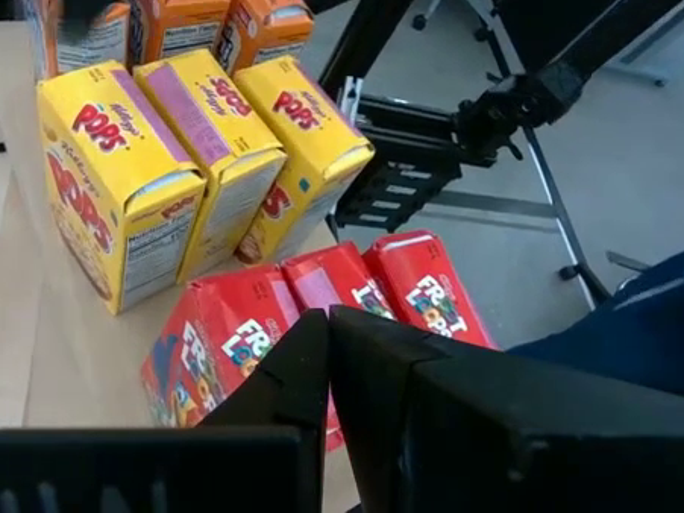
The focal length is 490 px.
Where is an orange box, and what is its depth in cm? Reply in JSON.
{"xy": [267, 29], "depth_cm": 27.4}
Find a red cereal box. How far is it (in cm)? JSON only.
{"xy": [408, 261], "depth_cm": 22.5}
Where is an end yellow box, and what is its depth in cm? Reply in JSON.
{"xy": [126, 185], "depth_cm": 20.1}
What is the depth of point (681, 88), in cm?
311.2
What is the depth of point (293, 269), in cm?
20.5
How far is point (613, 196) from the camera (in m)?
2.264
